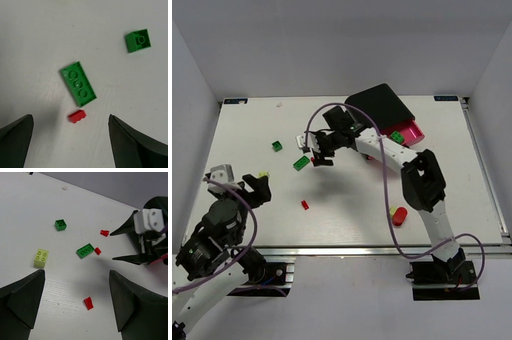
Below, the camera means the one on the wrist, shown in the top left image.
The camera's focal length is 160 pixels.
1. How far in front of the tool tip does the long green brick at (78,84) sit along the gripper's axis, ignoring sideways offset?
97 millimetres
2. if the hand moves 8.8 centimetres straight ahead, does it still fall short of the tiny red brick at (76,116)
Nope
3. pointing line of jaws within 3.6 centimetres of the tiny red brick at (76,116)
Nope
